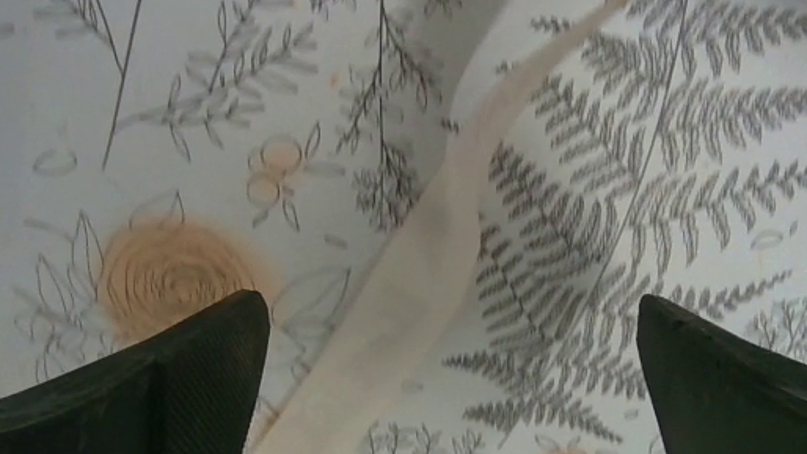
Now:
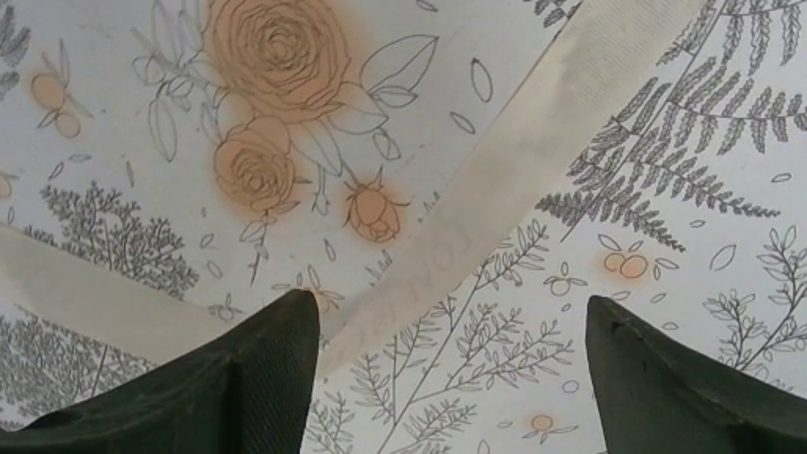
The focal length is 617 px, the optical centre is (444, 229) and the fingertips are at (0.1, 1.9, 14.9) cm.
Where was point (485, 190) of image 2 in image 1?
[414, 407]
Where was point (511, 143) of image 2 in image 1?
[435, 360]
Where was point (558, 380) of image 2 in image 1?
out of view
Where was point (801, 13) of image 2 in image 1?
[697, 220]
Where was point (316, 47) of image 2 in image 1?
[222, 288]
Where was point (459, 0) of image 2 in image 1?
[368, 235]
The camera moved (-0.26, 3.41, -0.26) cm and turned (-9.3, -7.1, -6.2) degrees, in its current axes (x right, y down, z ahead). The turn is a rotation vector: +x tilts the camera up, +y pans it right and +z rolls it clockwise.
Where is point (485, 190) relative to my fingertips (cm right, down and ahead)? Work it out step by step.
In image 1: (414, 407)
Lens distortion: small
Without the rotation = (414, 407) rotated by (9.3, 7.1, 6.2) degrees = (477, 303)
Shift in y = 303 - 190 = 113 px
Pixels from centre = 303 - 229 = 74 px
Depth = (focal length * move down - pixels from centre * move ahead) / shift = (617 * 3.41 - 74 * (-0.26)) / 113 = (2103.97 - (-19.24)) / 113 = 2123.21 / 113 = 18.8 cm
Right of the camera = (x - centre x) * depth / focal length = (485 - 444) * 18.8 / 617 = 1.2 cm
Down from the camera = (y - centre y) * depth / focal length = (190 - 229) * 18.8 / 617 = -1.2 cm
Offset = (right, down, depth) - fingertips = (1.2, -1.2, 18.8) - (0.1, 1.9, 14.9) = (1.1, -3.1, 3.9) cm
Between the fingers? no
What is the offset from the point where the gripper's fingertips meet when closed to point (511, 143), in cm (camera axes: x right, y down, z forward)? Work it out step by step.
In image 1: (435, 360)
Lens distortion: small
Without the rotation = (435, 360) rotated by (9.3, 7.1, 6.2) degrees = (503, 261)
Shift in y = 261 - 143 = 118 px
Pixels from centre = 261 - 229 = 32 px
Depth = (focal length * move down - pixels from centre * move ahead) / shift = (617 * 3.41 - 32 * (-0.26)) / 118 = (2103.97 - (-8.32)) / 118 = 2112.29 / 118 = 17.9 cm
Right of the camera = (x - centre x) * depth / focal length = (511 - 444) * 17.9 / 617 = 1.9 cm
Down from the camera = (y - centre y) * depth / focal length = (143 - 229) * 17.9 / 617 = -2.5 cm
Offset = (right, down, depth) - fingertips = (1.9, -2.5, 17.9) - (0.1, 1.9, 14.9) = (1.8, -4.4, 3.0) cm
Between the fingers? no
